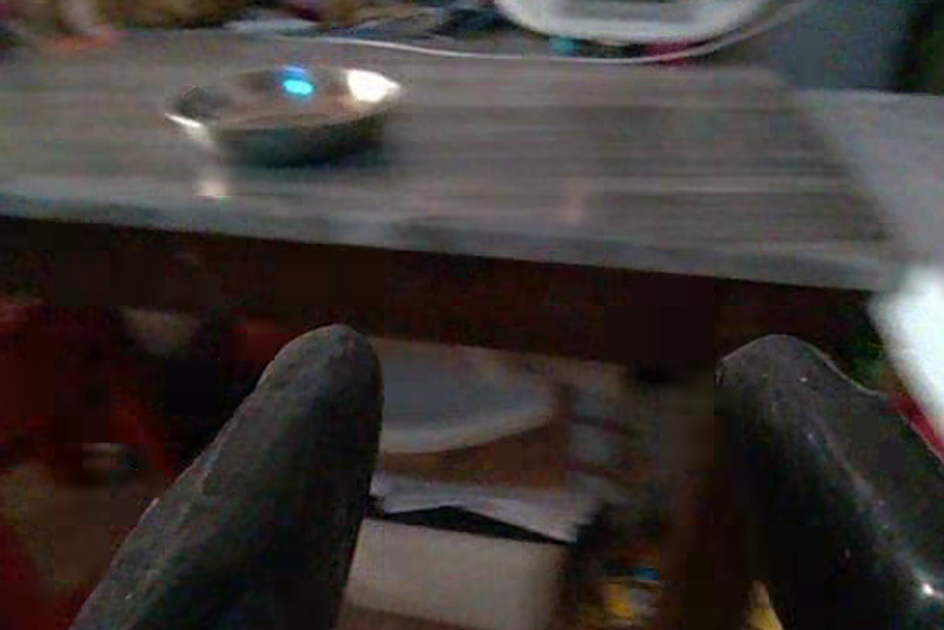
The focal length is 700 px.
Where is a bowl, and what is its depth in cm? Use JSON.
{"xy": [263, 110], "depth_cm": 45.7}
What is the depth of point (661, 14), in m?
0.616
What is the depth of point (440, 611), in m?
0.894
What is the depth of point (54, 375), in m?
0.759
